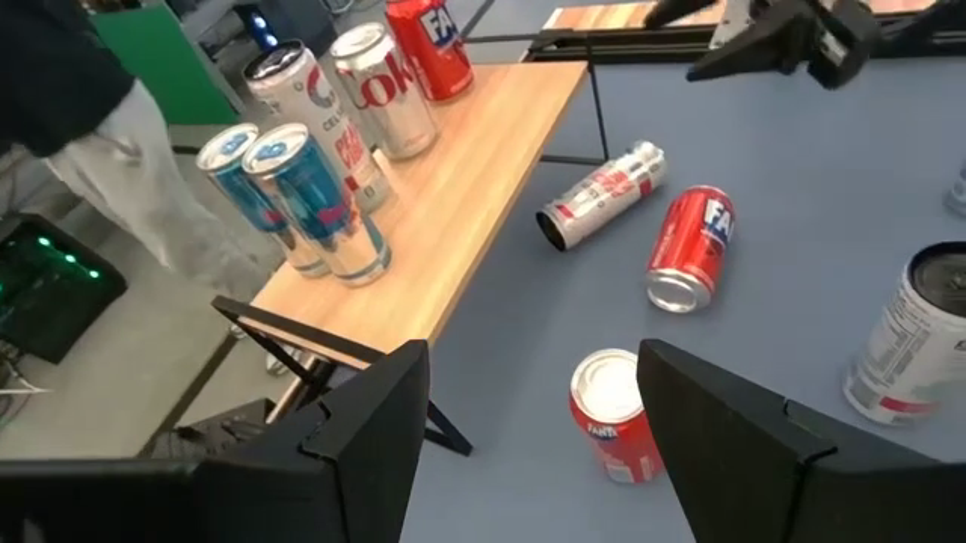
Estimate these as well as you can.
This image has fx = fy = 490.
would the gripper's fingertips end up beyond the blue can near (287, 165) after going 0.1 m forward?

no

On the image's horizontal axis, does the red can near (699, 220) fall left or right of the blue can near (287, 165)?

right

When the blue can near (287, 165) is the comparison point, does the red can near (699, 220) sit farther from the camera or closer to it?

farther

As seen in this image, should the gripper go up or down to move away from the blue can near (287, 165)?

down

